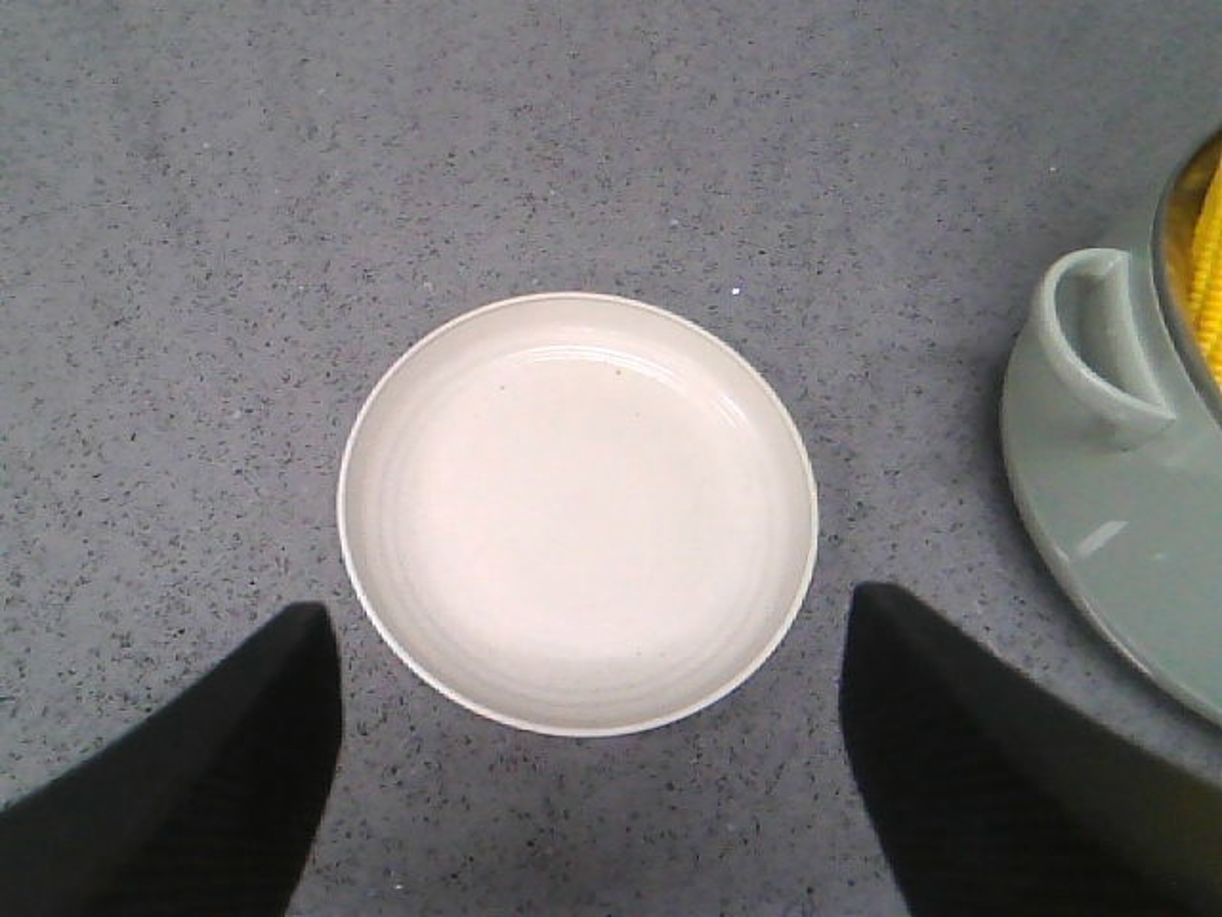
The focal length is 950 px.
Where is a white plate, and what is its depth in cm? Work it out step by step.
Pixel: (579, 507)
Endpoints: (338, 513), (816, 513)
Apparent size = 816 − 338 = 478 px
Real size ≈ 19.0 cm
Depth = focal length × real size ÷ apparent size = 950 × 19.0 ÷ 478 = 37.8 cm
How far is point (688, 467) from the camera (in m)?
0.415
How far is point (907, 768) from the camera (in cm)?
10.3
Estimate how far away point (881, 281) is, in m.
0.488
